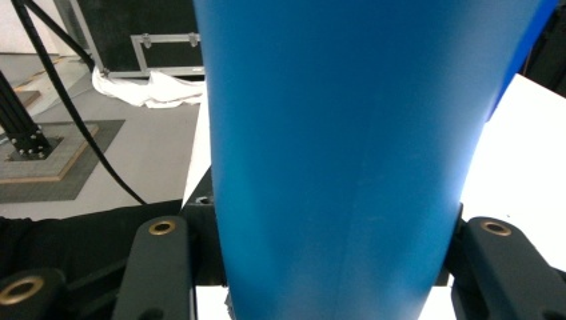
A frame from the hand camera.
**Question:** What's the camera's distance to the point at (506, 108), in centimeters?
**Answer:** The point at (506, 108) sits about 41.1 cm away.

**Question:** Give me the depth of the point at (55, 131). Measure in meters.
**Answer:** That's 1.544 m.

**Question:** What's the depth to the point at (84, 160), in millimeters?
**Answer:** I'd say 1388 mm.

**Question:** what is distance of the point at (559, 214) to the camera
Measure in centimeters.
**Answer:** 26.2 cm.

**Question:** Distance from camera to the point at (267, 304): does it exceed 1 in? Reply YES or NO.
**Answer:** YES.

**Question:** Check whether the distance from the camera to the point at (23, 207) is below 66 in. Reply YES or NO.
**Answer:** YES.

